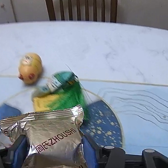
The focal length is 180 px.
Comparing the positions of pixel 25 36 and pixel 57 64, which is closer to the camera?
pixel 57 64

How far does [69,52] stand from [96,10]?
77.3 centimetres

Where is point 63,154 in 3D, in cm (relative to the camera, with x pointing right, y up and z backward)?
(-1.4, -5.2, -12.9)

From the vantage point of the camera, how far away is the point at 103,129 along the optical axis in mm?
296

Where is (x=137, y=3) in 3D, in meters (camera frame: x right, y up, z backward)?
(0.379, 0.543, -1.136)

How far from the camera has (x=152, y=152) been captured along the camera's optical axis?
8.9 cm

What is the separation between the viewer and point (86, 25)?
581mm

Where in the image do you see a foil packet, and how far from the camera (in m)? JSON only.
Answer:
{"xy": [53, 140], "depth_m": 0.136}

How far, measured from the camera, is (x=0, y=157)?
7.8 cm

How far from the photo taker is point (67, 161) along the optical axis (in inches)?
5.01

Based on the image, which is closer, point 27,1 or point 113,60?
point 113,60

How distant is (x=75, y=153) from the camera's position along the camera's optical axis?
0.434ft

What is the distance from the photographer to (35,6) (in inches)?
47.62

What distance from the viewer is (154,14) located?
3.841 ft

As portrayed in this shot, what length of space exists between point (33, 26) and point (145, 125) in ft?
1.594

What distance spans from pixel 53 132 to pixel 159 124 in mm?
224

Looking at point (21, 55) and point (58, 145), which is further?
point (21, 55)

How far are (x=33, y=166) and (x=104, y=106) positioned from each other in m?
0.226
